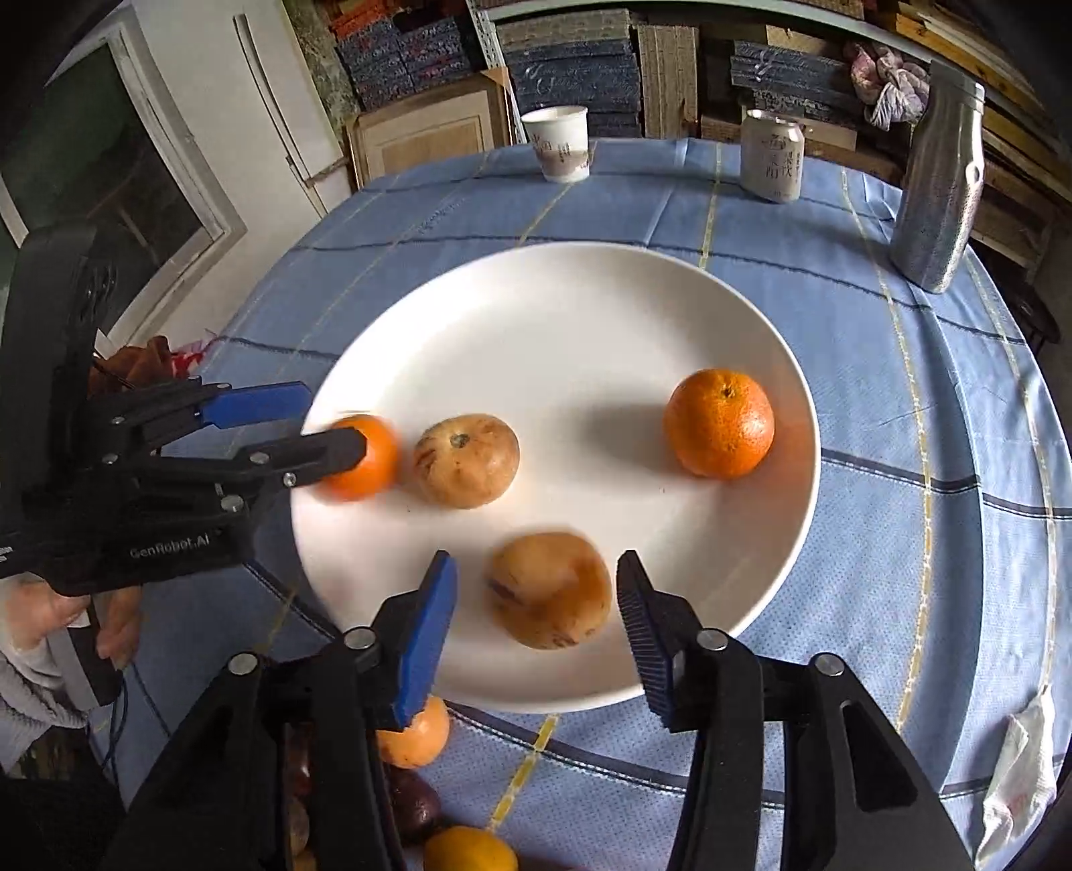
Prompt: Imagine looking back at the camera from the far side of the scene. Would the paper cup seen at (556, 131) be on your left or right compared to the orange seen at (720, 415)?
Response: Right

Prompt: In this photo, which edge of the orange seen at (720, 415) faces toward the brown fruit seen at (467, 461): right or left?
Response: Left

